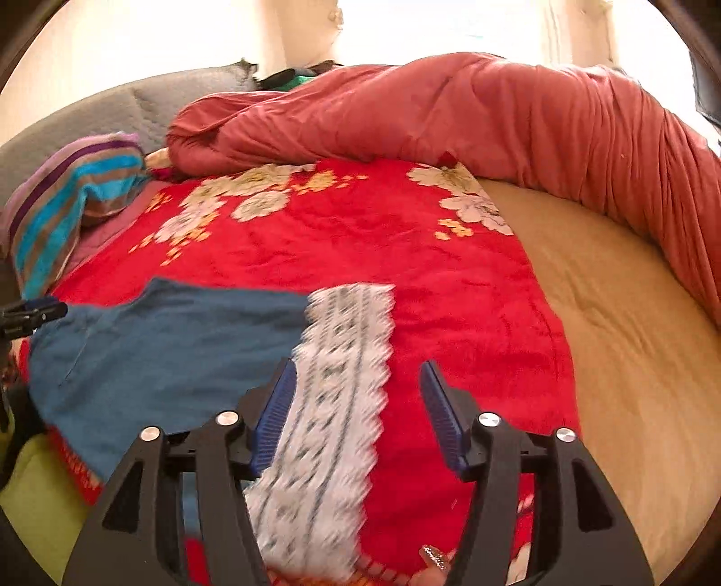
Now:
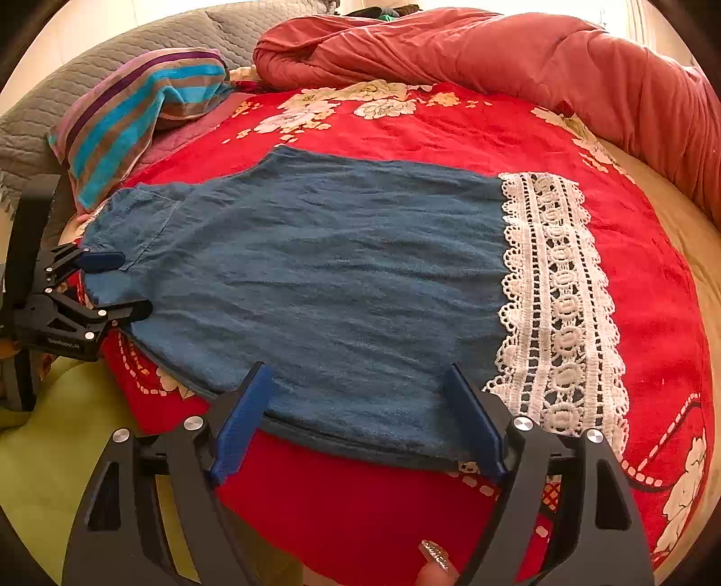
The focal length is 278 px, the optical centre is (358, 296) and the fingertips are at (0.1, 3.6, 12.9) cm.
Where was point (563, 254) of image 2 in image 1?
[334, 384]
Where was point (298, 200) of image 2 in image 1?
[158, 339]
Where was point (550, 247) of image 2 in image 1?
[324, 378]
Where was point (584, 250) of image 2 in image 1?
[363, 375]
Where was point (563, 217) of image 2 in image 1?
[354, 338]
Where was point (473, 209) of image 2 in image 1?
[274, 341]
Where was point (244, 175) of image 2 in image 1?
[131, 307]
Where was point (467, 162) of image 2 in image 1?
[304, 272]
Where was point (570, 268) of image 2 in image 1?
[335, 399]
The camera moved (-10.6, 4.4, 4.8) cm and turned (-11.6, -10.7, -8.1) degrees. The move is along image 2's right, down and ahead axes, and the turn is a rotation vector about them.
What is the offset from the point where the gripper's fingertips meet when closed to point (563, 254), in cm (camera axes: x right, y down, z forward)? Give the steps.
Same point in image 1: (334, 384)
Lens distortion: too large to triangulate
Depth by eye ≈ 12.6 cm
Right of the camera ≈ 11.8 cm
Down from the camera ≈ -2.5 cm
From the fingertips = (right, down, depth) - fingertips = (11.8, -2.5, 12.6) - (0.1, 3.6, 12.9) = (11.7, -6.1, -0.3) cm
Between the fingers? no
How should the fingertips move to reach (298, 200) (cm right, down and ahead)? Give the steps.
Same point in image 1: (158, 339)
Lens distortion: too large to triangulate
Depth by eye ≈ 20.4 cm
Right of the camera ≈ -4.7 cm
Down from the camera ≈ -7.5 cm
From the fingertips = (right, down, depth) - fingertips = (-4.7, -7.5, 20.4) - (0.1, 3.6, 12.9) = (-4.8, -11.1, 7.5) cm
Between the fingers? no
